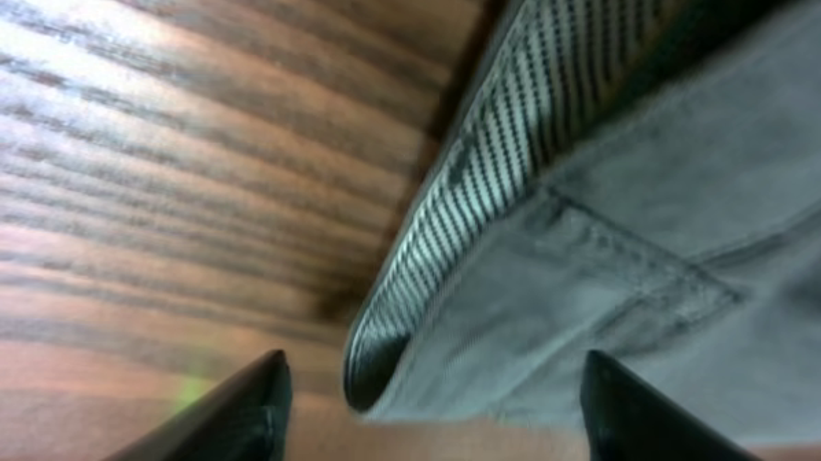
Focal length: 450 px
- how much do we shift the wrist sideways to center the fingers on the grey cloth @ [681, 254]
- right: 5.2 centimeters
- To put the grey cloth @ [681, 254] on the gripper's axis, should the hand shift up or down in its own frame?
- up
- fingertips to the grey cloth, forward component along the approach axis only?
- roughly 1.1 centimeters
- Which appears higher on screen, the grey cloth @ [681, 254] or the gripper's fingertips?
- the grey cloth @ [681, 254]
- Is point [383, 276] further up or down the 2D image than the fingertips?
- up
